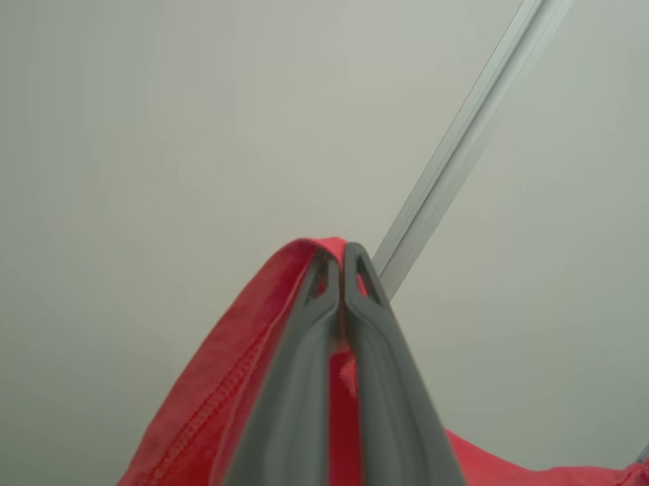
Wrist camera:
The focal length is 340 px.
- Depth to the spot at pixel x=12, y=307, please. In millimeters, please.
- 406 mm
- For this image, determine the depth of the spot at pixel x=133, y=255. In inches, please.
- 16.6 in
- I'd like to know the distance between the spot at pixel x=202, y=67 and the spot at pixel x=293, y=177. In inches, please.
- 6.3 in
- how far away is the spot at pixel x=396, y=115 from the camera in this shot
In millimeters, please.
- 453 mm
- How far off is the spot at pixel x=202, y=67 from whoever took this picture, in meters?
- 0.381 m
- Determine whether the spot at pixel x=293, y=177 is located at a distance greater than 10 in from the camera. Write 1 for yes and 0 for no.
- 1
